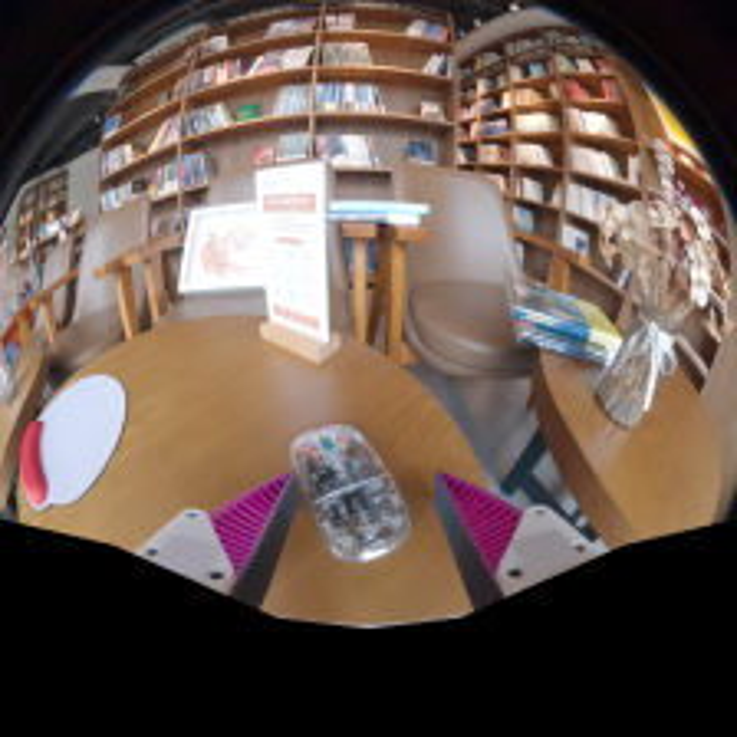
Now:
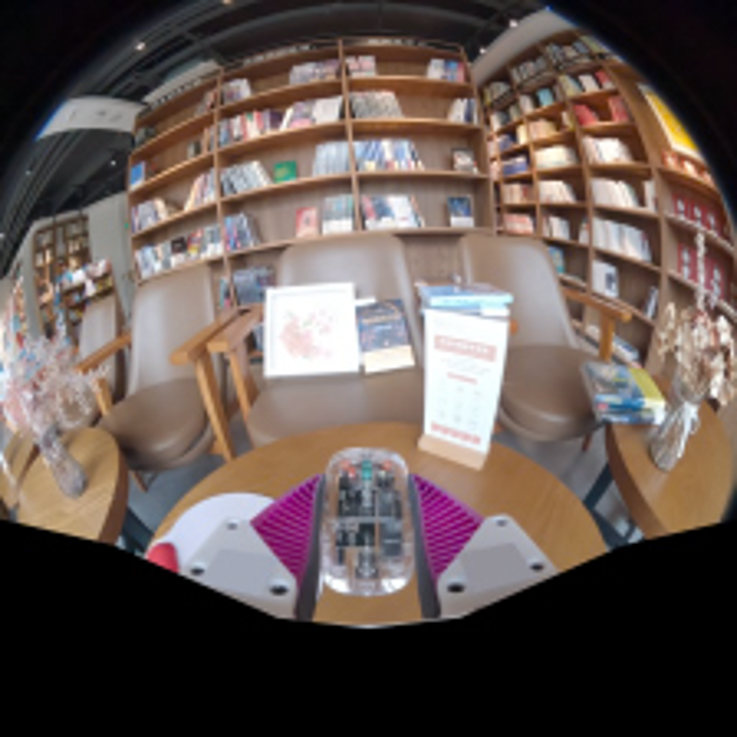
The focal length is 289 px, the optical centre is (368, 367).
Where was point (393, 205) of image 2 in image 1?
[348, 144]
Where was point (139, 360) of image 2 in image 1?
[84, 290]
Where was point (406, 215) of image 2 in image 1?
[361, 154]
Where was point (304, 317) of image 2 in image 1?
[223, 235]
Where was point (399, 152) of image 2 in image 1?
[362, 96]
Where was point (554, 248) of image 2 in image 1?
[524, 208]
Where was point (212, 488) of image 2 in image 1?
[83, 375]
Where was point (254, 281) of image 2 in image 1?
hidden
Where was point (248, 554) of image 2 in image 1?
on the gripper
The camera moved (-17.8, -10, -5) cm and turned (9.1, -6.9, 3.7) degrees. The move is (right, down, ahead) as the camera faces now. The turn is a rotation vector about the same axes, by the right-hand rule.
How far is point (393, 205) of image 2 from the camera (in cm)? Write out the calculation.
Same point in image 1: (348, 144)
Lens distortion: too large to triangulate
Estimated depth ≈ 158.1 cm
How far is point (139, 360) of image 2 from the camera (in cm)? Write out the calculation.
Same point in image 1: (84, 290)
Lens distortion: too large to triangulate
Estimated depth ≈ 91.3 cm
